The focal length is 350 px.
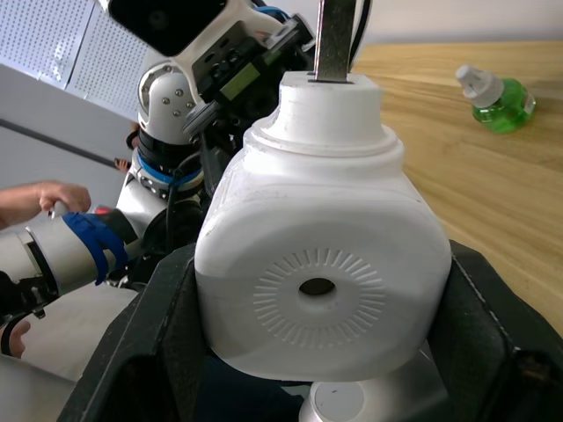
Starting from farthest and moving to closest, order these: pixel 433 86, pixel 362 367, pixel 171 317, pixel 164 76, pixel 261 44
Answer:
pixel 433 86 → pixel 164 76 → pixel 261 44 → pixel 362 367 → pixel 171 317

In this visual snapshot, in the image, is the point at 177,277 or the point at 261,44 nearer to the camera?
the point at 177,277

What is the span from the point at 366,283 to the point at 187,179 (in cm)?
25.3

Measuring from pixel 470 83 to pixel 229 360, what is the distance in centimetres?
31.2

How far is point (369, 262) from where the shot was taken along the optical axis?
0.237 ft

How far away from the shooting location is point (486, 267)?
7.3cm

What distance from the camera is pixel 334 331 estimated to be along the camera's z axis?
0.272 ft

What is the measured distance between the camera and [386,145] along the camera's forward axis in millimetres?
72

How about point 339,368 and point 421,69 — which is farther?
point 421,69

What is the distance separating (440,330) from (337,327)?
0.02 m

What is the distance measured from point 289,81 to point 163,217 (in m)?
0.26

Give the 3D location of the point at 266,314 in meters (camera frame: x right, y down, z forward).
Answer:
(-0.004, 0.024, 0.080)

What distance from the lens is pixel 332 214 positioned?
0.07 meters

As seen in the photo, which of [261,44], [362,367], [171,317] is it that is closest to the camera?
[171,317]

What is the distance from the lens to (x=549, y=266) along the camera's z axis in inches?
11.10

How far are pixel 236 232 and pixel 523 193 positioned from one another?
34.5 cm

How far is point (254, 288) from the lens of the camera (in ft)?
0.25

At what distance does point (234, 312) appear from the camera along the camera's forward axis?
0.258 ft

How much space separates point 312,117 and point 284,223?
22mm

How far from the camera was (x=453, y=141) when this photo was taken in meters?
0.41

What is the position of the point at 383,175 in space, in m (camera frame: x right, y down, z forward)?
(0.021, -0.007, 0.071)

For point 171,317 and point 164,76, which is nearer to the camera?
point 171,317

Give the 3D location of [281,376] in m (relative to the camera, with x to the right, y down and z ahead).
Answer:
(0.000, 0.043, 0.089)
